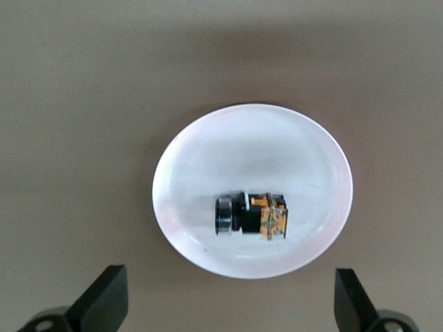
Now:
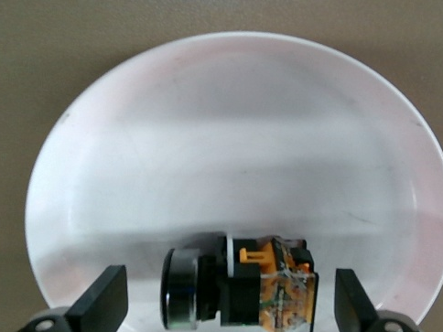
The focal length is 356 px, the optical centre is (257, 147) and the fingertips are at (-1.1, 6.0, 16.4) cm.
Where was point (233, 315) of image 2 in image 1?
[248, 228]
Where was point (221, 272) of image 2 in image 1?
[243, 207]
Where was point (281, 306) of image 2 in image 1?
[270, 224]
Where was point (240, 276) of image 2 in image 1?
[251, 210]
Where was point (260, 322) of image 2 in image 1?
[260, 232]
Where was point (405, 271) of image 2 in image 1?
[332, 210]
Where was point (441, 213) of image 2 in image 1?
[347, 186]
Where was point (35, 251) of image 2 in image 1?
[154, 199]
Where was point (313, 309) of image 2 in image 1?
[285, 226]
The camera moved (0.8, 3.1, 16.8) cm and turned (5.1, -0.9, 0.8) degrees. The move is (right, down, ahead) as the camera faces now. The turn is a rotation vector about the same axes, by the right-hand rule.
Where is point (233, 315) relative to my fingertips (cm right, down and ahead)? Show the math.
Same point in image 1: (248, 228)
Lens distortion: small
Without the rotation = (248, 228) rotated by (-5.1, 0.9, -0.8) degrees = (255, 262)
Parallax in y = 262 − 315 = -53 px
Pixels from centre = 262 − 147 = 115 px
Depth = (focal length × move down − pixels from centre × move ahead) ÷ parallax = (356 × 3.1 − 115 × 16.8) ÷ (-53) = (1103.6 − 1932) ÷ (-53) = -828.4 ÷ (-53) = 15.6 cm
Right of the camera = (x − centre x) × depth ÷ focal length = (233 − 257) × 15.6 ÷ 356 = -1.1 cm
Down from the camera = (y − centre y) × depth ÷ focal length = (315 − 147) × 15.6 ÷ 356 = 7.4 cm
Offset = (right, down, depth) − fingertips = (-1.1, 7.4, 15.6) − (-1.1, 6.0, 16.4) = (0.0, 1.4, -0.8) cm
Is that point where the fingertips would close? maybe
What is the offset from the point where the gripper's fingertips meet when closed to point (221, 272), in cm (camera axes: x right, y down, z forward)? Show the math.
Same point in image 1: (243, 207)
Lens distortion: small
Without the rotation = (243, 207) rotated by (-5.1, 0.9, -0.8) degrees = (249, 240)
Parallax in y = 240 − 272 = -32 px
Pixels from centre = 240 − 147 = 93 px
Depth = (focal length × move down − pixels from centre × move ahead) ÷ parallax = (356 × 3.1 − 93 × 16.8) ÷ (-32) = (1103.6 − 1562.4) ÷ (-32) = -458.8 ÷ (-32) = 14.3 cm
Right of the camera = (x − centre x) × depth ÷ focal length = (221 − 257) × 14.3 ÷ 356 = -1.4 cm
Down from the camera = (y − centre y) × depth ÷ focal length = (272 − 147) × 14.3 ÷ 356 = 5.0 cm
Offset = (right, down, depth) − fingertips = (-1.4, 5.0, 14.3) − (-1.1, 6.0, 16.4) = (-0.3, -1.0, -2.1) cm
Is that point where the fingertips would close? maybe
